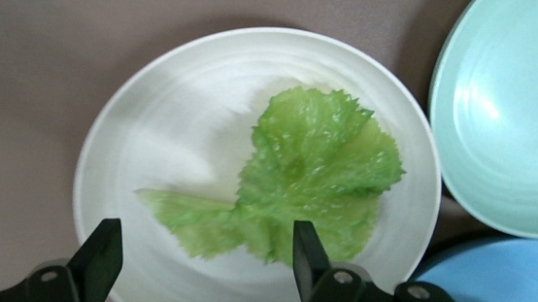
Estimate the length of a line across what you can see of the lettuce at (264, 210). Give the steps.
True size: about 14.6 cm
Endpoints: (201, 255), (381, 129)
Apparent size = sqrt((381 - 201)^2 + (255 - 129)^2) = 220 px
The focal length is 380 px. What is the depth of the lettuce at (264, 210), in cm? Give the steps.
Depth = focal length * true size / apparent size = 380 * 14.6 / 220 = 25.2 cm
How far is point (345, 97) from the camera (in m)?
0.230
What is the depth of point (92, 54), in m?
0.232
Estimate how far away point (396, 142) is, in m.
0.237
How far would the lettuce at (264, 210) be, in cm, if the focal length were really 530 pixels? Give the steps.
Depth = focal length * true size / apparent size = 530 * 14.6 / 220 = 35.2 cm
